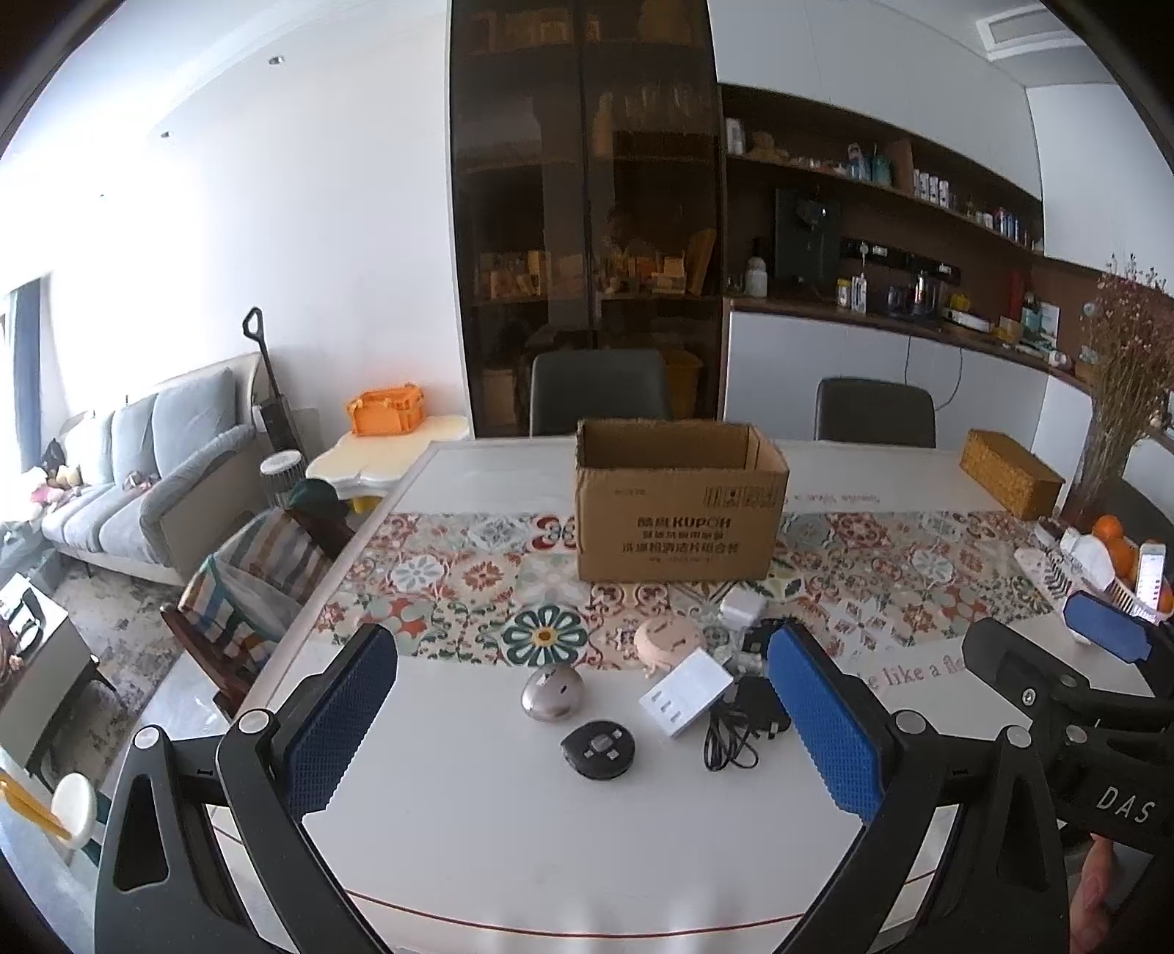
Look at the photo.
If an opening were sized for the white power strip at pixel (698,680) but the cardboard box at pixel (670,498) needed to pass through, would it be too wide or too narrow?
too narrow
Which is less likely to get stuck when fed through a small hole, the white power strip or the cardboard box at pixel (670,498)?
the white power strip
